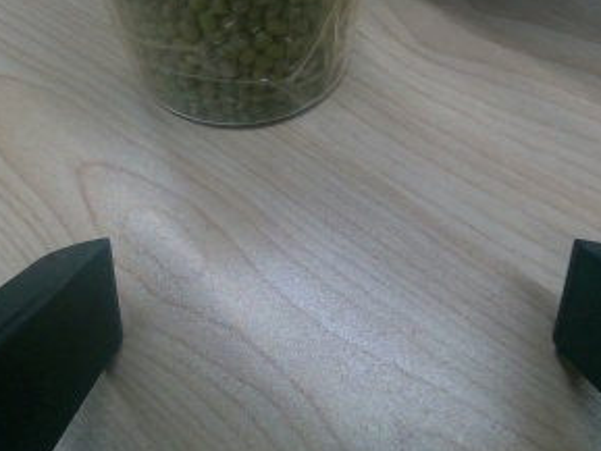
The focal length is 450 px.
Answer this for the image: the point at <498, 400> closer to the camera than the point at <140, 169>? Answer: yes
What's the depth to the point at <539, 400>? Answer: 10.1 cm
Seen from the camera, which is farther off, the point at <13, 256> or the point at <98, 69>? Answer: the point at <98, 69>
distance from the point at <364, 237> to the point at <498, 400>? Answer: 4.9 cm
